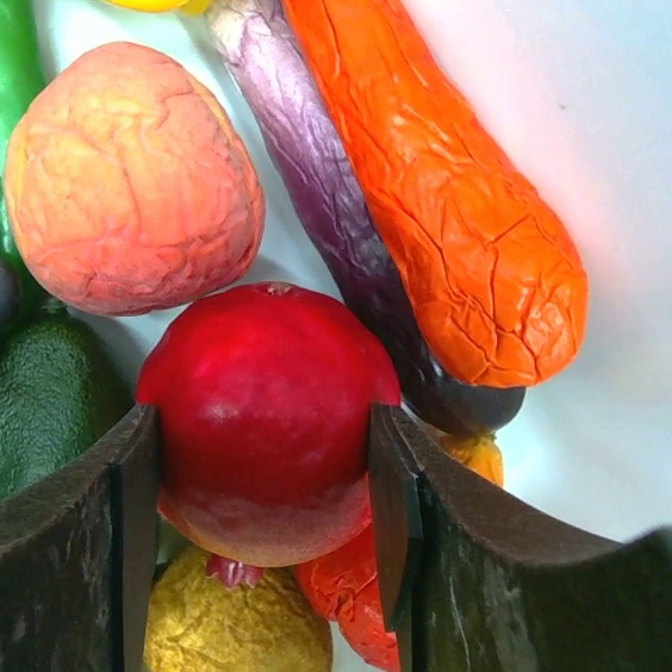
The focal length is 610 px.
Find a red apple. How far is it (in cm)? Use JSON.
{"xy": [261, 378], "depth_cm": 12.9}
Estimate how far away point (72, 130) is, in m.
0.133
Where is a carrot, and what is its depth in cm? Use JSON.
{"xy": [443, 210], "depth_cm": 13.1}
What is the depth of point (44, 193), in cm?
13.4
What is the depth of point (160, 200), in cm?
13.2
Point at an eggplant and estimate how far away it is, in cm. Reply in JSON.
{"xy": [317, 182], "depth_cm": 16.3}
